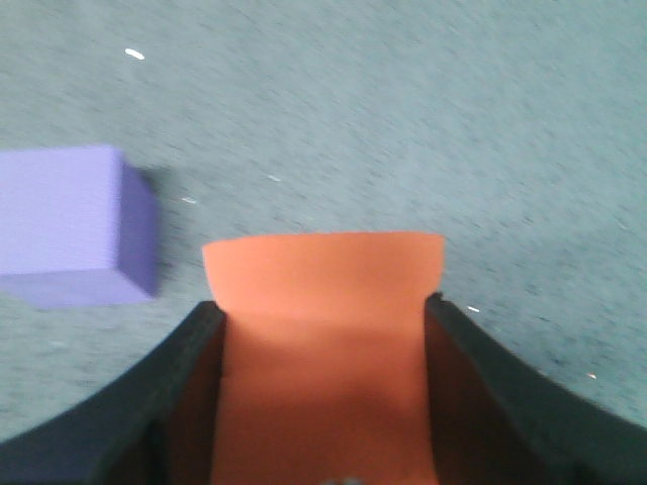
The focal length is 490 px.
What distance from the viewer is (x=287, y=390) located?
107mm

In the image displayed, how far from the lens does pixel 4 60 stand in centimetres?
33.3

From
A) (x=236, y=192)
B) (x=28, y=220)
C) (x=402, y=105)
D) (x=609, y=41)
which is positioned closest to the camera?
(x=28, y=220)

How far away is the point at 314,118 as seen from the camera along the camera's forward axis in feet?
1.050

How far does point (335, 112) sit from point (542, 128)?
5.23 inches

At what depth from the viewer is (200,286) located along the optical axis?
0.273 metres

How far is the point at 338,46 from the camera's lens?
343mm

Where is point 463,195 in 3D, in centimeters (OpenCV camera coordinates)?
(8.4, -1.5, 30.0)

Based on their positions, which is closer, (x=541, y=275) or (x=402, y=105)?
(x=541, y=275)

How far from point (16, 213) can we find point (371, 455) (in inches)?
7.80

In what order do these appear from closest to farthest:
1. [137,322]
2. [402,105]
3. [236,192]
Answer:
[137,322]
[236,192]
[402,105]

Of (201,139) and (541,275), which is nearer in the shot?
(541,275)

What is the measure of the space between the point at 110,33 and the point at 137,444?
1.120ft

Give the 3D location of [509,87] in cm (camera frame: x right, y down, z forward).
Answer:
(12.3, -8.8, 33.1)

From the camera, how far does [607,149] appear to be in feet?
1.029

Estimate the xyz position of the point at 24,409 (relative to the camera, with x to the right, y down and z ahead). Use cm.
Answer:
(-14.9, 9.4, 24.8)

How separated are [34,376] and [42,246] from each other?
0.263 feet

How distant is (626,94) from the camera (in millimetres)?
330

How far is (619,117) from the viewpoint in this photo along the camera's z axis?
0.323 metres

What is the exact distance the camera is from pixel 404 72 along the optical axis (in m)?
0.336

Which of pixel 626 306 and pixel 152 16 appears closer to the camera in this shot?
pixel 626 306

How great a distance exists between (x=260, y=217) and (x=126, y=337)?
96 millimetres
